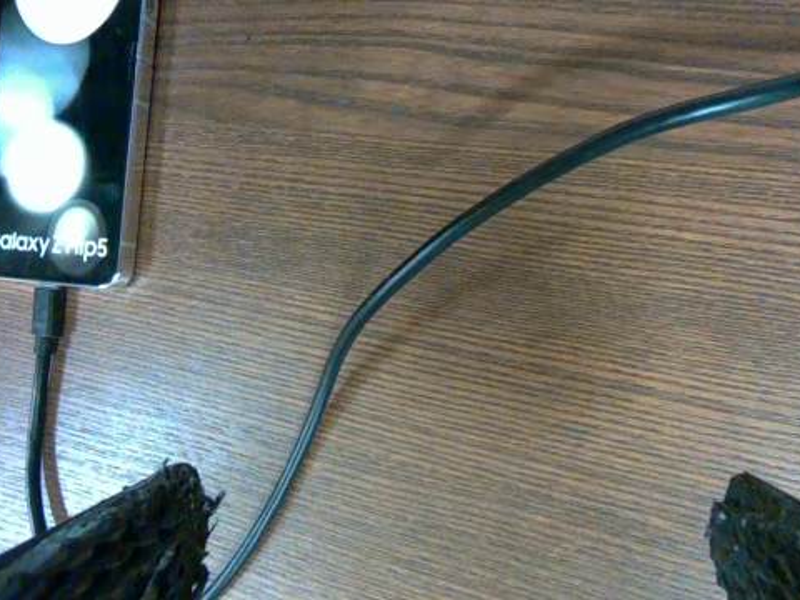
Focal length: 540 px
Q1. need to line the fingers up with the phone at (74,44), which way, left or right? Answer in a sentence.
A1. I'd say left.

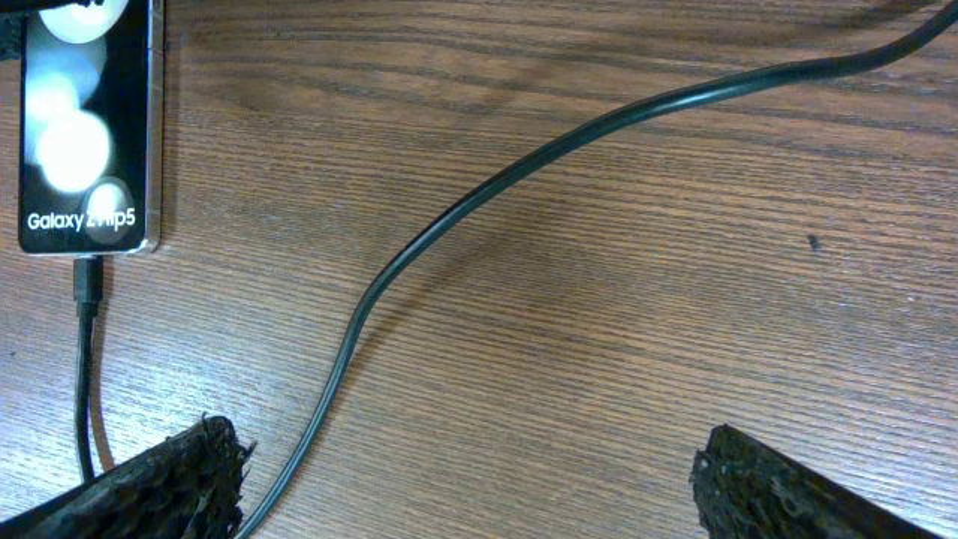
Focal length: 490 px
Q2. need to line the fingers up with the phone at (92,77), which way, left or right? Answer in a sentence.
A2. I'd say left.

